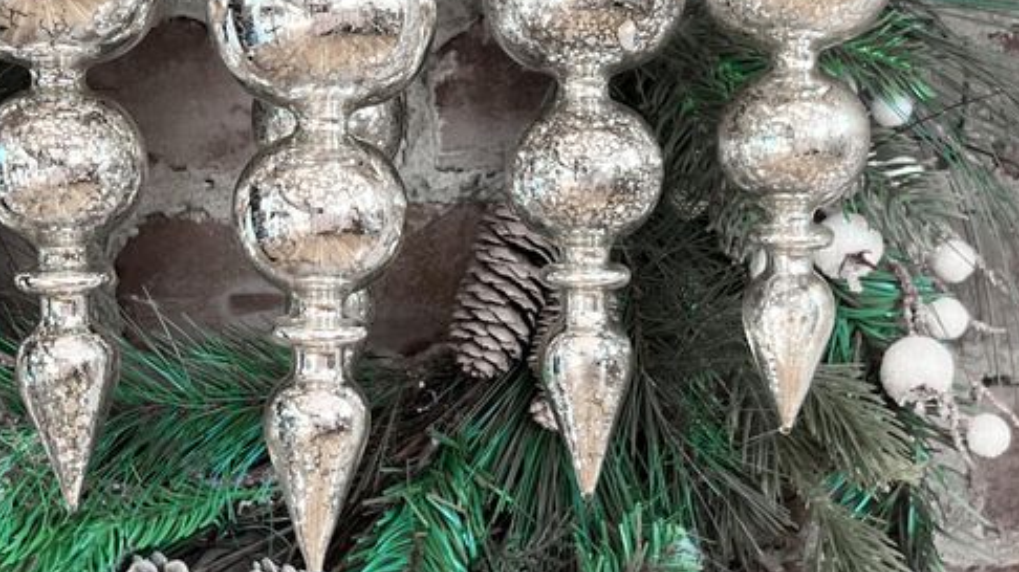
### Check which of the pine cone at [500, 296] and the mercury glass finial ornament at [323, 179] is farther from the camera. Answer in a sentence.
Between the pine cone at [500, 296] and the mercury glass finial ornament at [323, 179], the object deeper in the scene is the pine cone.

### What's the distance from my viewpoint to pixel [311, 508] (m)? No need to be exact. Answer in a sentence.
In this image, the depth of pixel [311, 508] is roughly 0.59 m.

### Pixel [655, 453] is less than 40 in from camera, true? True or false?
True.

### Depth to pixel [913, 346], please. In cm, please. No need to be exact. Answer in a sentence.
The camera sees pixel [913, 346] at a depth of 69 cm.

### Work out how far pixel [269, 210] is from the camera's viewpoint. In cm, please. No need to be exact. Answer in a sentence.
Pixel [269, 210] lies at roughly 57 cm from the camera.

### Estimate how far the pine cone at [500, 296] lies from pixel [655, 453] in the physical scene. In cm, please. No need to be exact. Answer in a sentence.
The 3D distance between pixel [655, 453] and the pine cone at [500, 296] comes to 7 cm.

